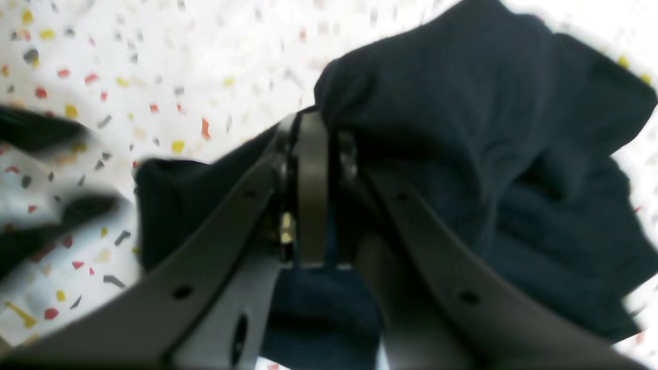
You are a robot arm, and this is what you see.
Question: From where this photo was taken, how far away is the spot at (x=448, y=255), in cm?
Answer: approx. 6.7 cm

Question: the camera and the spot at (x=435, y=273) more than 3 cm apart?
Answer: yes

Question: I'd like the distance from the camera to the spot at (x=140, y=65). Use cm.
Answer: approx. 30.2 cm

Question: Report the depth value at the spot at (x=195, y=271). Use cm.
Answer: approx. 6.4 cm

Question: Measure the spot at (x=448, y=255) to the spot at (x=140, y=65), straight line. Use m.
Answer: approx. 0.325 m

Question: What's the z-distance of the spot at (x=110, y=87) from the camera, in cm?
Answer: approx. 29.9 cm

